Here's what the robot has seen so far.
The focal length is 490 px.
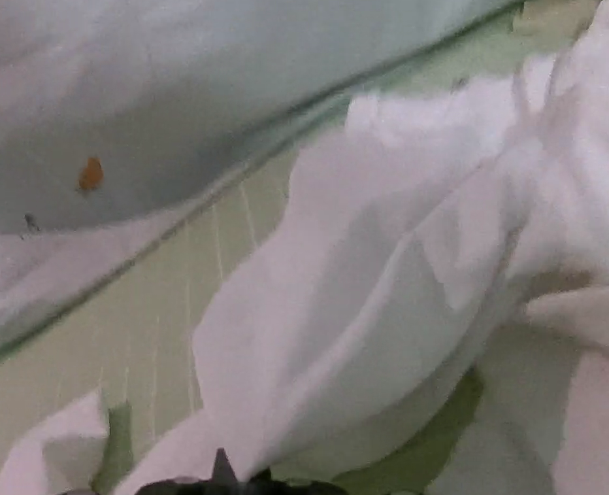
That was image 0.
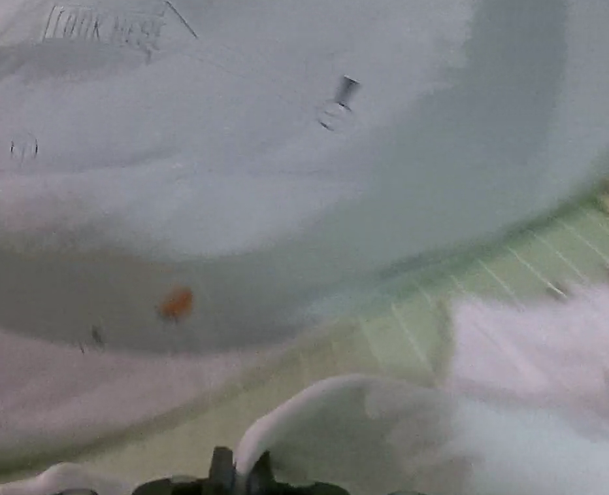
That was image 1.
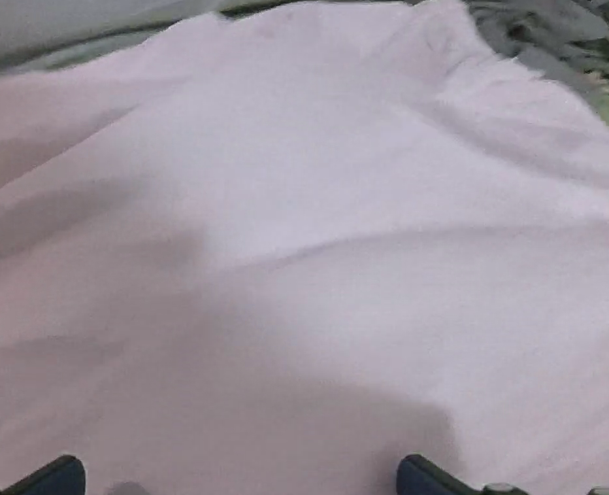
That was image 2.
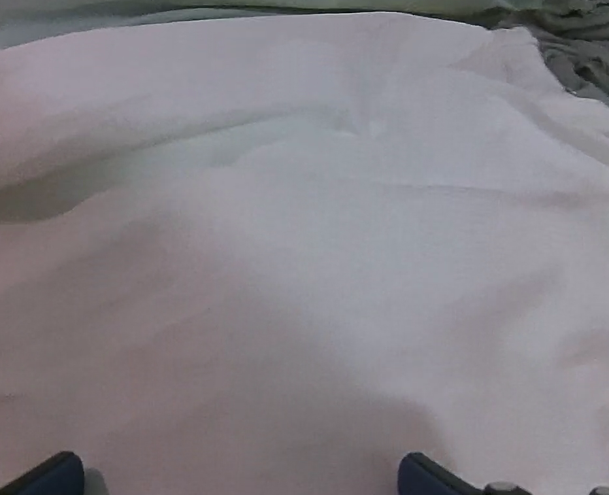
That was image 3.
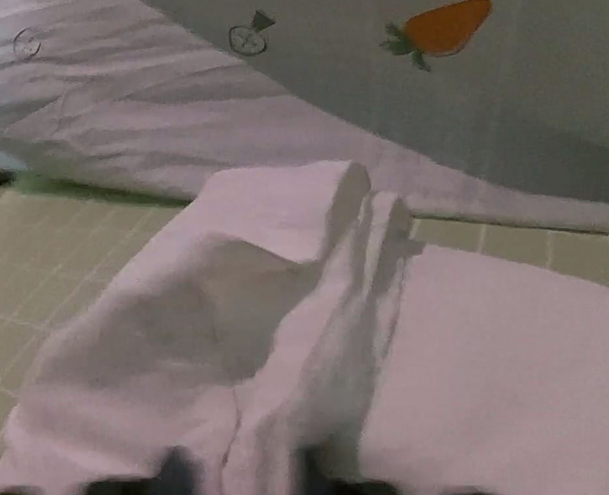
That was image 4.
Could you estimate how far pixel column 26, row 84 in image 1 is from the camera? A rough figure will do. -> Its depth is about 16 in.
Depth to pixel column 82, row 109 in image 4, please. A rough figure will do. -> 13 in or so.
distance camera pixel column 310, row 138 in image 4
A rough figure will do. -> 12 in or so.
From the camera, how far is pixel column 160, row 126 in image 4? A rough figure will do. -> It's 13 in away.
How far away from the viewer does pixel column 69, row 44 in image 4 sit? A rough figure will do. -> Around 12 in.
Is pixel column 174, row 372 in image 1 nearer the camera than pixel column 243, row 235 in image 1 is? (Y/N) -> N
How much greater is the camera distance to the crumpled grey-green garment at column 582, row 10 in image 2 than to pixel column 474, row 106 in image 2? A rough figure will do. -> Roughly 4 in.
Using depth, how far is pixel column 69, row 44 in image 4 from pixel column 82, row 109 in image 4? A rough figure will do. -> roughly 2 in
